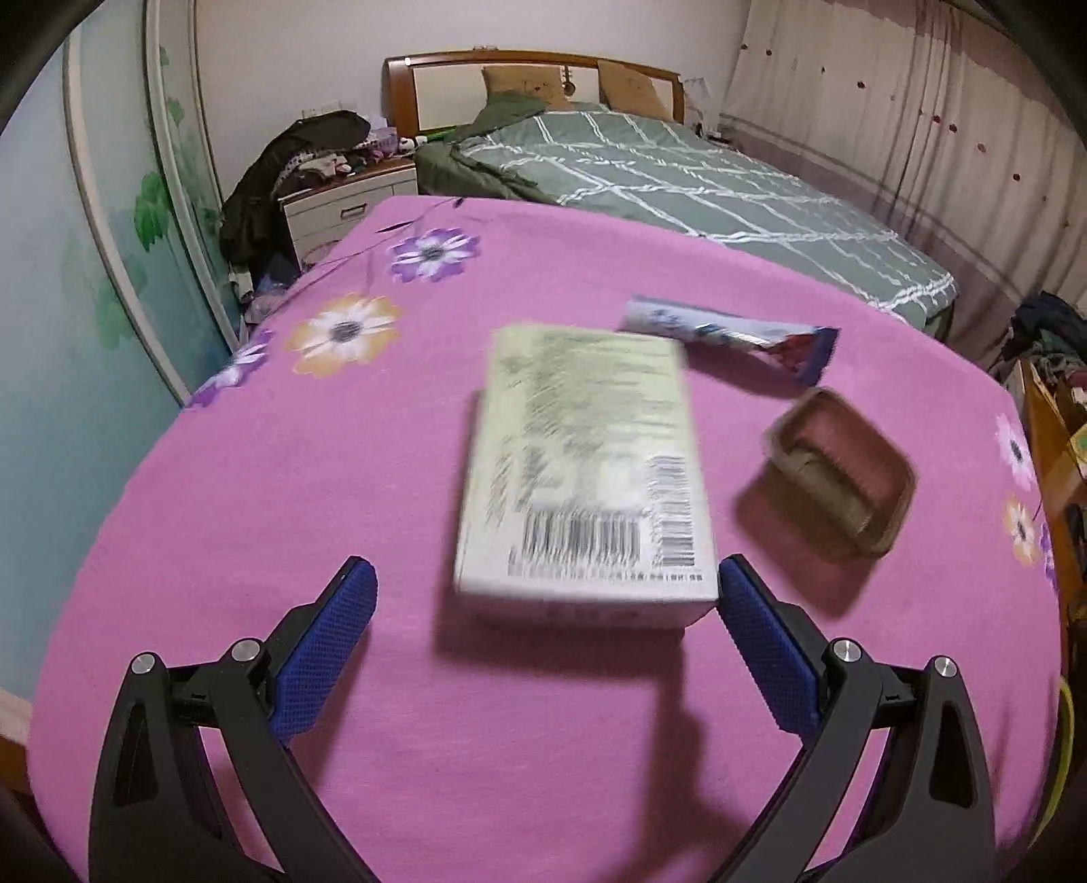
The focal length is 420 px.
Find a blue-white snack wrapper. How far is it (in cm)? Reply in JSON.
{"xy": [734, 337], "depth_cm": 19.5}
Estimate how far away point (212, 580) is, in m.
0.122
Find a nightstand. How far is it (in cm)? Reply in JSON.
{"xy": [340, 201], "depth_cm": 134.0}
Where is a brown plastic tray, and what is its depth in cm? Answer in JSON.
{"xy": [840, 469], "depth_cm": 16.4}
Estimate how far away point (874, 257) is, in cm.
91.0
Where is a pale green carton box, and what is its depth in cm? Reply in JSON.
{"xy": [585, 469], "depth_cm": 12.6}
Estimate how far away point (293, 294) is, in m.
0.245
